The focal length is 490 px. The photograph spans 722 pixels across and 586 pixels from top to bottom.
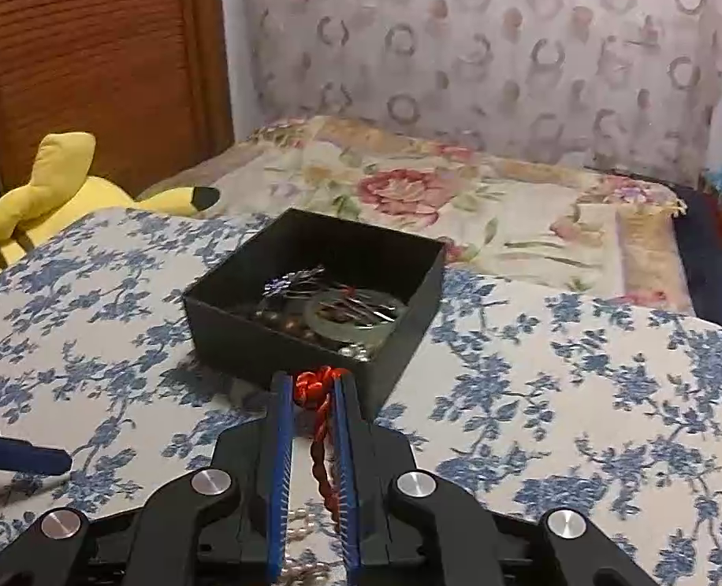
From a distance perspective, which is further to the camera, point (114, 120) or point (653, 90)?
point (653, 90)

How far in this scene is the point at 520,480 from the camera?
0.24 m

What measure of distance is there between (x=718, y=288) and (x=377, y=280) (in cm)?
91.8

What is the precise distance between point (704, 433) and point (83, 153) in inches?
34.77

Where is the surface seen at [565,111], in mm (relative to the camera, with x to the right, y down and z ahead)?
(900, -764, 1867)

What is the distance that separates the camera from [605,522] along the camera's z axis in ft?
0.70

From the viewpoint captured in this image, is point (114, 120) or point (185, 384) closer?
point (185, 384)

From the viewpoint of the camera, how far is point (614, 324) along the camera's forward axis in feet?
1.11

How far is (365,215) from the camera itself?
3.593ft

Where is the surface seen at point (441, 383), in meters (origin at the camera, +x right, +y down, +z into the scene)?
(0.051, 0.058, 0.302)

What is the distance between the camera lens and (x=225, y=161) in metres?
1.32

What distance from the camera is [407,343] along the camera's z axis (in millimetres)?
297

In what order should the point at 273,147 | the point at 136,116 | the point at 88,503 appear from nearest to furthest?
the point at 88,503 → the point at 136,116 → the point at 273,147

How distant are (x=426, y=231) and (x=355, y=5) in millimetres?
1448

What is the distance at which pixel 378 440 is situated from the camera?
94mm

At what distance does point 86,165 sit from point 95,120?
1.296 ft

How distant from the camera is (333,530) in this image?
0.22 meters

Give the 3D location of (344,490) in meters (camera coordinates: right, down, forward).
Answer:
(-0.002, 0.035, 0.081)

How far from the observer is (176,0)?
113.0 centimetres

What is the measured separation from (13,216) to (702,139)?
234.9 centimetres

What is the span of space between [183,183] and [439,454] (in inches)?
42.70

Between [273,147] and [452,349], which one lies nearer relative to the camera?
[452,349]

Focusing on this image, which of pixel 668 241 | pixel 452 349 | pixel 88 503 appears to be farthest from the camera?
pixel 668 241
